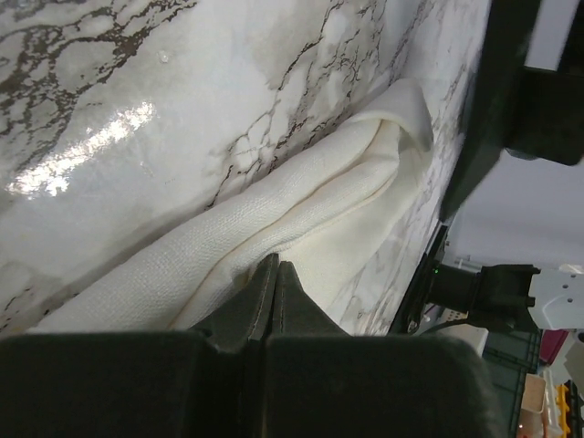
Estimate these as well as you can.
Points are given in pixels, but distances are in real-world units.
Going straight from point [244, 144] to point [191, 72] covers 3.2 cm.
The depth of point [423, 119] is 20.6 cm.
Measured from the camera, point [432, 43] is 29.3 cm away.
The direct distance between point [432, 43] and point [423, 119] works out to 13.1 cm.
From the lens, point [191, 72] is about 10.0 cm away.
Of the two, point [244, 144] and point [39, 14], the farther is point [244, 144].
